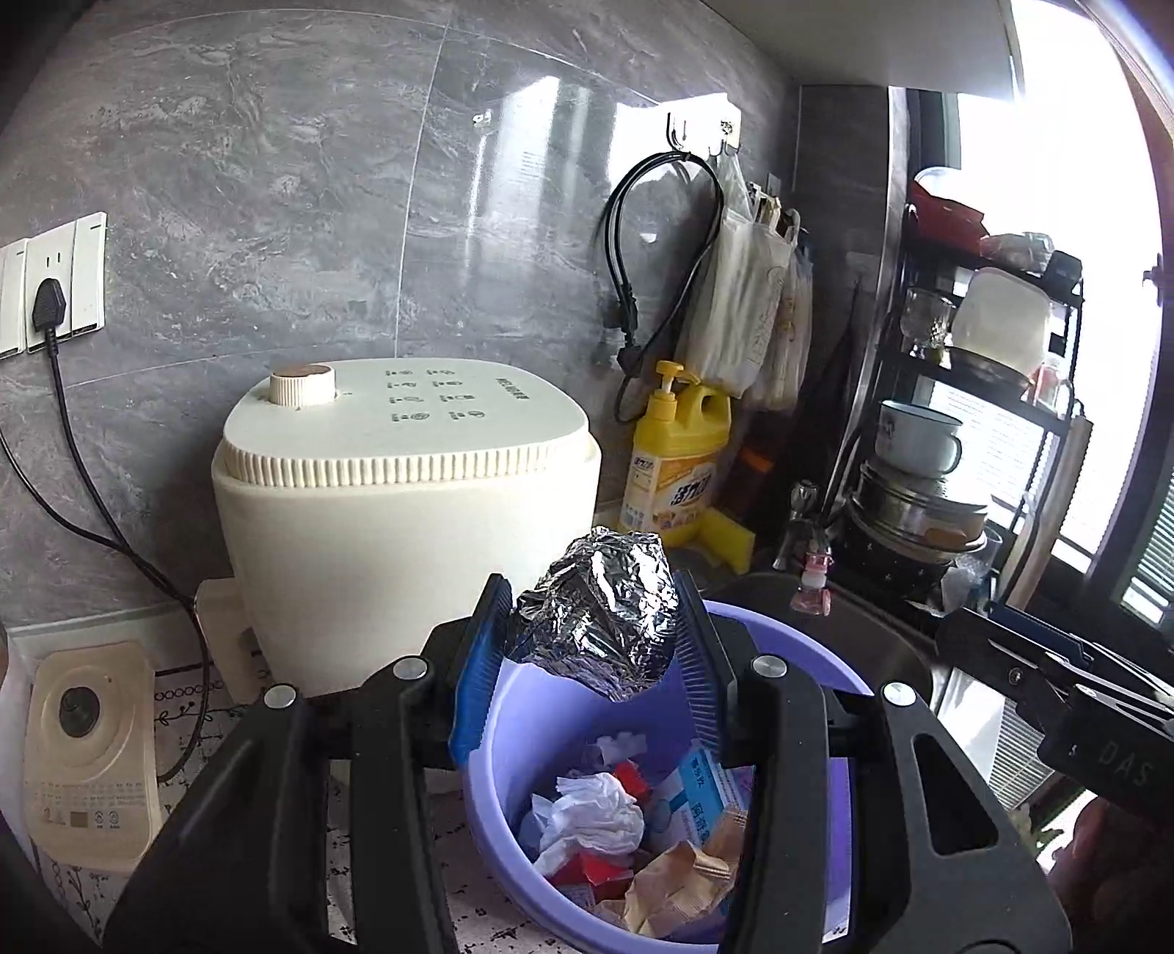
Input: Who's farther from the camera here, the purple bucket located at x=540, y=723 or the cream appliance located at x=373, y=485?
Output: I'd go with the purple bucket.
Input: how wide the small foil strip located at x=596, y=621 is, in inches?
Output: Roughly 1.4 inches.
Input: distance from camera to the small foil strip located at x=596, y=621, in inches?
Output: Its depth is about 3.8 inches.
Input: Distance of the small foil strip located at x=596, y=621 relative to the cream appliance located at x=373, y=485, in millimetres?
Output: Around 99 millimetres, point to point.
